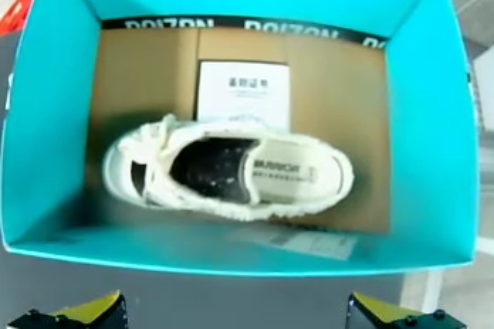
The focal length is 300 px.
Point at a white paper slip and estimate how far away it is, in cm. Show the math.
Pixel: (233, 88)
Opposite edges: (199, 91), (288, 98)
Apparent size = √((288 - 199)² + (98 - 91)²) = 89 px
Real size ≈ 10.8 cm
Depth = focal length × real size / apparent size = 300 × 10.8 / 89 = 36.4 cm
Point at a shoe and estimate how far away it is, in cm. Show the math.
Pixel: (236, 169)
Opposite edges: (222, 216), (235, 119)
Apparent size = √((235 - 222)² + (216 - 119)²) = 98 px
Real size ≈ 8.7 cm
Depth = focal length × real size / apparent size = 300 × 8.7 / 98 = 26.6 cm
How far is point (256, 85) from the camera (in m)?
0.345
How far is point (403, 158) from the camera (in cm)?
31.5
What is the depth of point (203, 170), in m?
0.273
